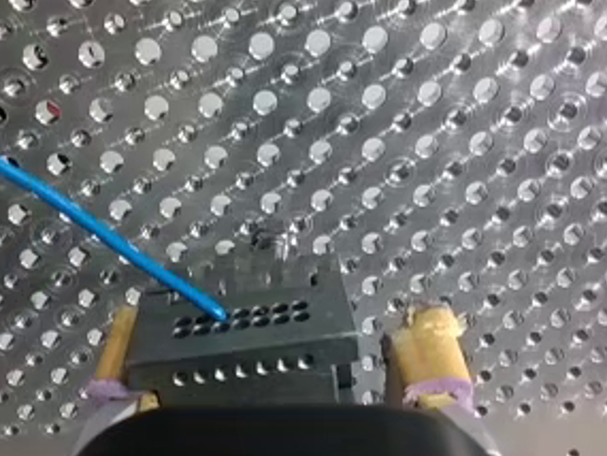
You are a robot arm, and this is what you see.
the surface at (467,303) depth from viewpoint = 10.8in.
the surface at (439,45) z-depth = 9.0in.
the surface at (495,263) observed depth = 10.5in.
